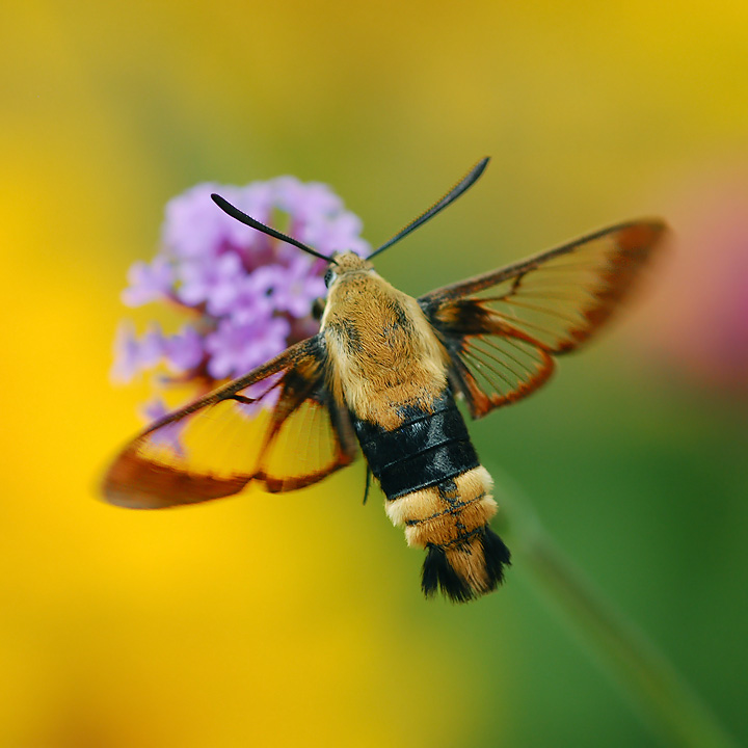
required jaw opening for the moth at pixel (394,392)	41 millimeters
